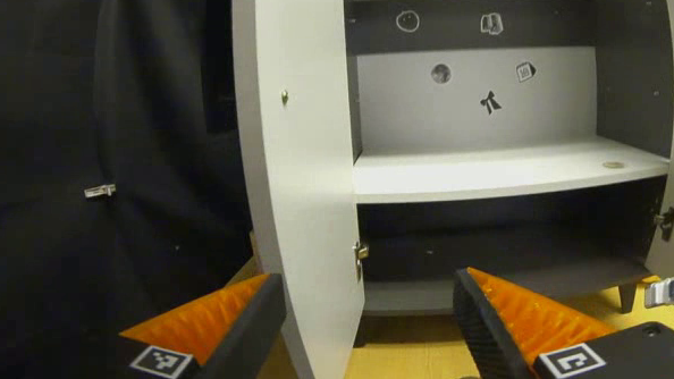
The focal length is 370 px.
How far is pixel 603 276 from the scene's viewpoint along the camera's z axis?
0.44 metres

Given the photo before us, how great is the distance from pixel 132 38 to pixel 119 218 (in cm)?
58.8

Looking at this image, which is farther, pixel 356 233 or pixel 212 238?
pixel 212 238

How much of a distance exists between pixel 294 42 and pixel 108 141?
875mm

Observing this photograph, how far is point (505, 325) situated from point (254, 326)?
0.285ft

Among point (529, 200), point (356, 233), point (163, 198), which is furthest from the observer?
point (163, 198)

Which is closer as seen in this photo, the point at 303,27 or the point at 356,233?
the point at 303,27

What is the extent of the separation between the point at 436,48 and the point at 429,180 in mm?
328

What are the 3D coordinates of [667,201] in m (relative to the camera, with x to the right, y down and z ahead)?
(0.464, 0.060, 0.362)

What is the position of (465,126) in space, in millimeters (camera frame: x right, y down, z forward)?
(251, -133, 664)

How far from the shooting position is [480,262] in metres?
0.57

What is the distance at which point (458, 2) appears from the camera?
575 millimetres

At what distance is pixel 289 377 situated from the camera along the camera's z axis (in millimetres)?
505

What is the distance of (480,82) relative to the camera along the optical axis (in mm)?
627

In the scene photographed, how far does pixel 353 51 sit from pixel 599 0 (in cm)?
51.0

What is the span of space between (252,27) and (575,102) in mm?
697

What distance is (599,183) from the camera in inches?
15.37

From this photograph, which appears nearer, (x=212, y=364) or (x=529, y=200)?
(x=212, y=364)

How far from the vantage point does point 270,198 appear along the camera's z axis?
7.65 inches

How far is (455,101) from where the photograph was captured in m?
0.65

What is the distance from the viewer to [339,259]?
1.188 ft

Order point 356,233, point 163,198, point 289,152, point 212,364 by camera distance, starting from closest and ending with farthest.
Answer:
point 212,364
point 289,152
point 356,233
point 163,198

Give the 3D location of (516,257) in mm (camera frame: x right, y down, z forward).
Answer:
(297, 146, 558)
